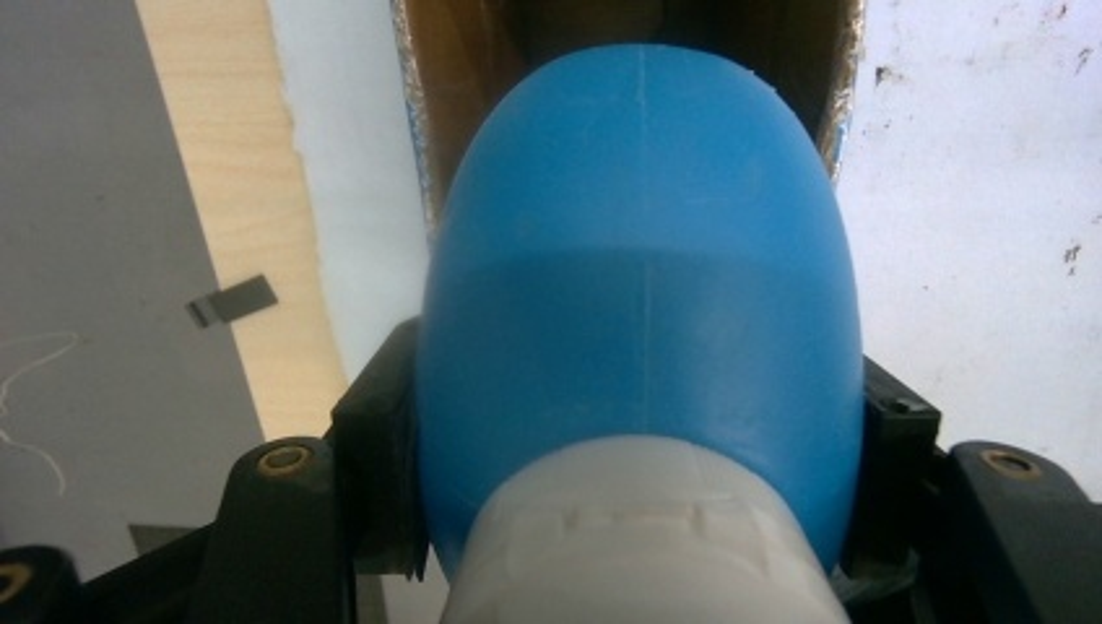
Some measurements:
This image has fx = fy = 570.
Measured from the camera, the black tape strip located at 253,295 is 0.37 meters away.
